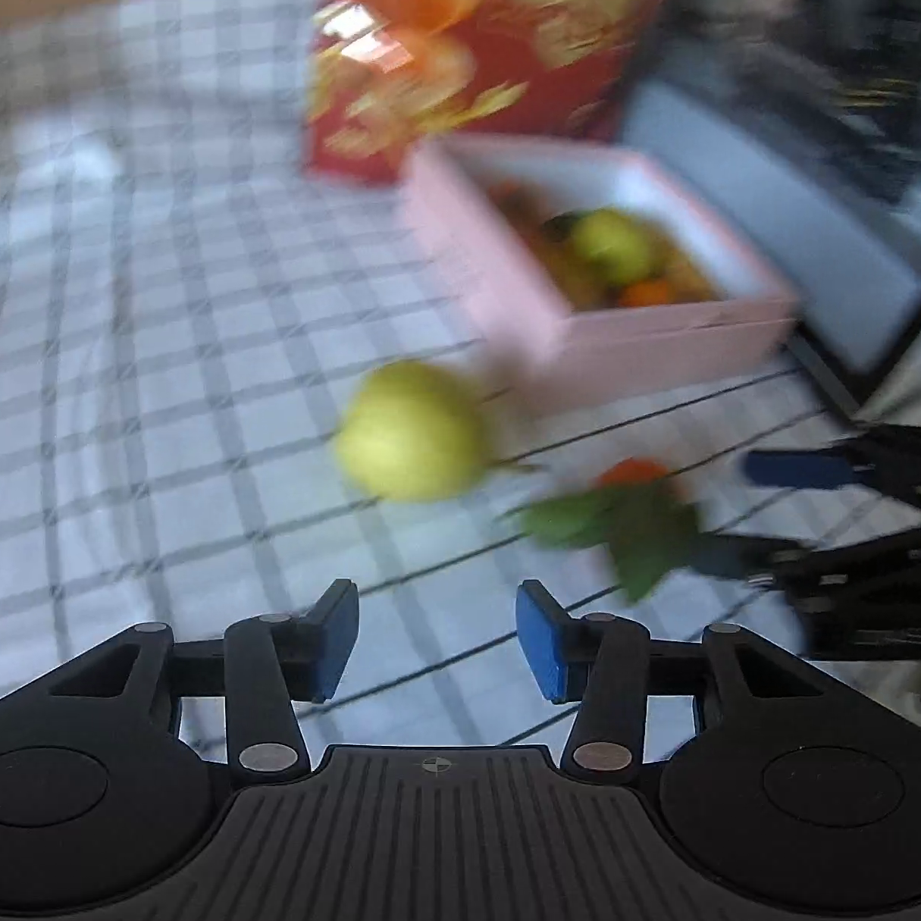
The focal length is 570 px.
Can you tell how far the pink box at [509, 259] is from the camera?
About 27.2 cm.
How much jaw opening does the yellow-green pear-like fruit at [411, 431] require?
About 6.4 cm.
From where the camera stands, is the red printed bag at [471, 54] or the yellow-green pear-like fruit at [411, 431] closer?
The yellow-green pear-like fruit.
